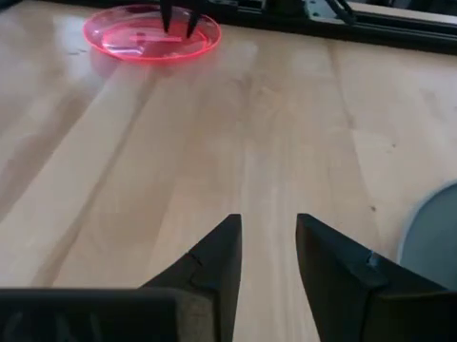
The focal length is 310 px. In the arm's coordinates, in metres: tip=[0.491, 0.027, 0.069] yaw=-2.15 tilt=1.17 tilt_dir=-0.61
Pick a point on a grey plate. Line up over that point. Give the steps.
Grey plate: at (429, 253)
Going straight down, the gripper lands at: (246, 309)
Offset right in the image ≈ 0.097 m
Offset up in the image ≈ 0.023 m
Image right, in the arm's axes = (cos(yaw), sin(yaw)) = (cos(-2.15), sin(-2.15)) = (-0.547, -0.837)
Image up, in the arm's axes = (-sin(yaw), cos(yaw)) = (0.837, -0.547)
Move = offset right × image right + offset up × image up = 0.097 × (-0.547, -0.837) + 0.023 × (0.837, -0.547) = (-0.034, -0.094) m
New position = tip + move = (0.491, 0.027) + (-0.034, -0.094) = (0.457, -0.067) m
Length of the move = √((-0.034)² + (-0.094)²) = 0.100 m
Already lined up (within 0.02 m)? 0.100 ≥ 0.02, so no
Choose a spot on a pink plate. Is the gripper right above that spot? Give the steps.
Pink plate: at (123, 29)
Going straight down, the gripper lands at: (246, 309)
Offset right in the image ≈ -0.142 m
Offset up in the image ≈ 0.314 m
Image right, in the arm's axes = (cos(yaw), sin(yaw)) = (cos(-2.15), sin(-2.15)) = (-0.547, -0.837)
Image up, in the arm's axes = (-sin(yaw), cos(yaw)) = (0.837, -0.547)
Move = offset right × image right + offset up × image up = -0.142 × (-0.547, -0.837) + 0.314 × (0.837, -0.547) = (0.340, -0.053) m
New position = tip + move = (0.491, 0.027) + (0.340, -0.053) = (0.831, -0.026) m
Length of the move = √(0.340² + (-0.053)²) = 0.344 m
Lined up (within 0.02 m)? 0.344 ≥ 0.02, so no
